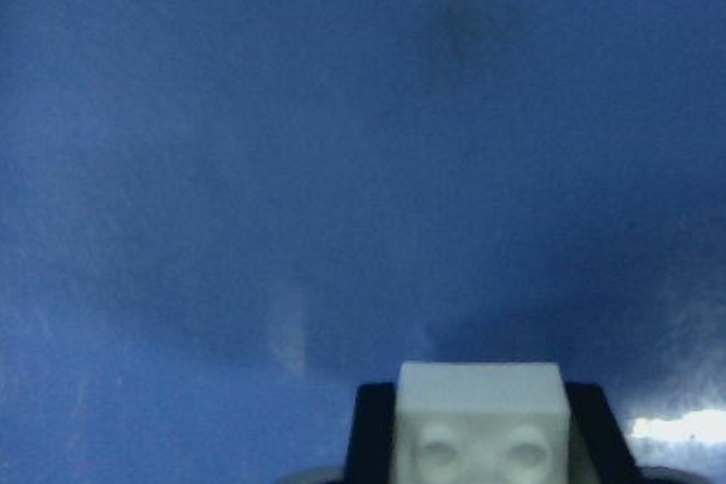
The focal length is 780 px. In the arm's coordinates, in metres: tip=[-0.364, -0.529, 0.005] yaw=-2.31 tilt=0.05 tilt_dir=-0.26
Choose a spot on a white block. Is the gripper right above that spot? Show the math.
White block: at (481, 445)
Spot straight below the gripper: (486, 424)
Offset right in the picture ≈ -0.002 m
Offset up in the picture ≈ 0.002 m
Picture right, in the arm's axes = (cos(yaw), sin(yaw)) = (cos(-2.31), sin(-2.31)) = (-0.674, -0.739)
Picture up, in the arm's axes = (-sin(yaw), cos(yaw)) = (0.739, -0.674)
Move = offset right × picture right + offset up × picture up = -0.002 × (-0.674, -0.739) + 0.002 × (0.739, -0.674) = (0.003, 0.000) m
Target = tip + move = (-0.364, -0.529) + (0.003, 0.000) = (-0.361, -0.529) m
Length of the move = √(0.003² + 0.000²) = 0.003 m
Lined up (within 0.02 m)? 0.003 < 0.02, so yes
